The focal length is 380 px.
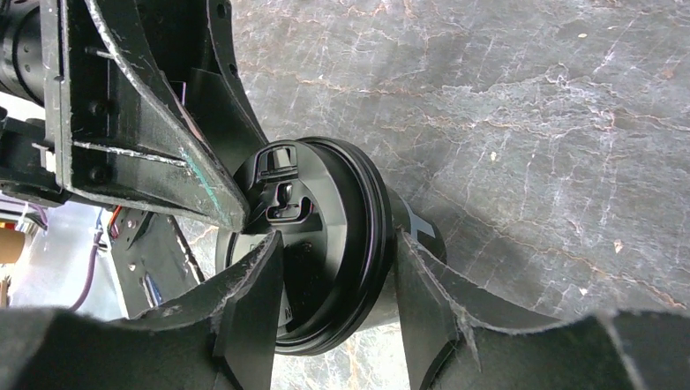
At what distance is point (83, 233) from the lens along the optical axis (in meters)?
0.591

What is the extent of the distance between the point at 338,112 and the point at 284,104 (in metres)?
0.070

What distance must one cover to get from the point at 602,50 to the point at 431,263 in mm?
159

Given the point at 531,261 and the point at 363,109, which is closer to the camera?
the point at 531,261

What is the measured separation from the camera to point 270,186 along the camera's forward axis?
15.6 centimetres

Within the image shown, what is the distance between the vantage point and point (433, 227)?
0.209m

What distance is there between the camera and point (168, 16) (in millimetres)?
191

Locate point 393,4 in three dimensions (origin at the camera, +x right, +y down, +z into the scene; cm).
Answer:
(3.7, -14.3, 28.7)

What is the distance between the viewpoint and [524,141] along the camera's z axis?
201 mm

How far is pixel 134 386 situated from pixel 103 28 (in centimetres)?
14.6

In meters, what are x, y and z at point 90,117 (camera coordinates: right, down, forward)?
(-0.110, -0.033, 0.164)

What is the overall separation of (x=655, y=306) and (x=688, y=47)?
11.4cm

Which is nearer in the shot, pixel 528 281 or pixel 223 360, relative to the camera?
pixel 223 360

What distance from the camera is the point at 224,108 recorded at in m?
0.204

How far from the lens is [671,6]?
174mm

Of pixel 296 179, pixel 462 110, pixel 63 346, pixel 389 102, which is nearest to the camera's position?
pixel 63 346

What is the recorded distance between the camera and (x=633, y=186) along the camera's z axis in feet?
0.546

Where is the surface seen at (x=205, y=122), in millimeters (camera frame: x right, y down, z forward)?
(-77, -40, 210)

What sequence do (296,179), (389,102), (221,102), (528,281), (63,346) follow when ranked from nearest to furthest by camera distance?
1. (63,346)
2. (296,179)
3. (528,281)
4. (221,102)
5. (389,102)

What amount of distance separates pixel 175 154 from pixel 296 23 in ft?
0.820

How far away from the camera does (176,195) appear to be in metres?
0.168

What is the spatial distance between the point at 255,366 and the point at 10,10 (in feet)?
0.706

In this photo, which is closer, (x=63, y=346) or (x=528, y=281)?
(x=63, y=346)
